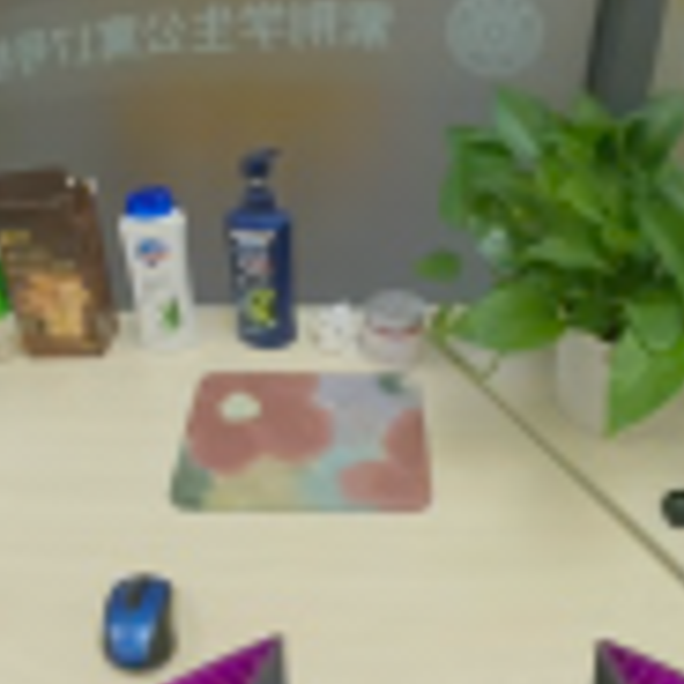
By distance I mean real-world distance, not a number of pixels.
Input: Judging from the image, how far is the spot at pixel (271, 204) from the spot at pixel (211, 85)?
Output: 23cm
Input: The spot at pixel (211, 85) — depth?
Output: 81cm
Input: I need to know: is the spot at pixel (524, 85) over 100cm from the camera? Answer yes or no.
Output: no
Input: Find the real distance, not the image one, between the spot at pixel (211, 286) and the spot at pixel (643, 182).
Output: 65cm
Input: Which has more distance from the camera: the spot at pixel (643, 182) or the spot at pixel (211, 286)?
Output: the spot at pixel (211, 286)
Input: If I'm looking through this camera, how far away is the spot at pixel (546, 323)?
Output: 55cm
Input: need distance the spot at pixel (524, 85) to the spot at pixel (368, 576)
Output: 64cm
